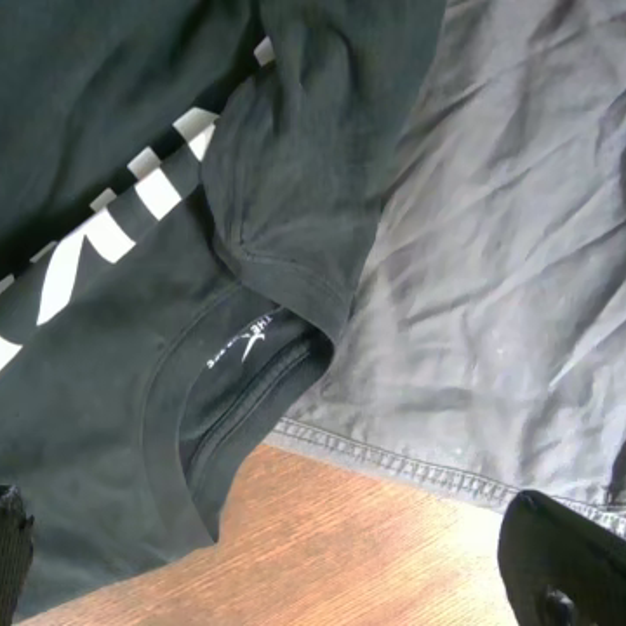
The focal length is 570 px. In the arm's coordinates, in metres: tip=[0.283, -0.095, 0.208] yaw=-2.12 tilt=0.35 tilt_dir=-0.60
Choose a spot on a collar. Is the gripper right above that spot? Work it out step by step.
Collar: pixel (237, 392)
Where the gripper would land: (258, 345)
Gap right in the image ~ -0.012 m
Gap up in the image ~ -0.025 m
Image right, in the arm's axes = (cos(yaw), sin(yaw)) = (cos(-2.12), sin(-2.12)) = (-0.522, -0.853)
Image up, in the arm's axes = (-sin(yaw), cos(yaw)) = (0.853, -0.522)
Move = gap right * image right + gap up * image up = -0.012 * (-0.522, -0.853) + (-0.025) * (0.853, -0.522) = (-0.015, 0.023) m
Goal = tip + move = (0.283, -0.095) + (-0.015, 0.023) = (0.268, -0.072) m
Distance to move = sqrt((-0.015)**2 + 0.023**2) = 0.027 m
Lined up (within 0.02 m)? 0.027 >= 0.02, so no
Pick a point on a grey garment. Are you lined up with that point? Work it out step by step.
Grey garment: pixel (583, 246)
Where the gripper would land: (258, 345)
Gap right in the image ~ 0.172 m
Gap up in the image ~ 0.055 m
Image right, in the arm's axes = (cos(yaw), sin(yaw)) = (cos(-2.12), sin(-2.12)) = (-0.522, -0.853)
Image up, in the arm's axes = (-sin(yaw), cos(yaw)) = (0.853, -0.522)
Move = gap right * image right + gap up * image up = 0.172 * (-0.522, -0.853) + 0.055 * (0.853, -0.522) = (-0.043, -0.175) m
Goal = tip + move = (0.283, -0.095) + (-0.043, -0.175) = (0.240, -0.270) m
Distance to move = sqrt((-0.043)**2 + (-0.175)**2) = 0.180 m
Lined up (within 0.02 m)? 0.180 >= 0.02, so no
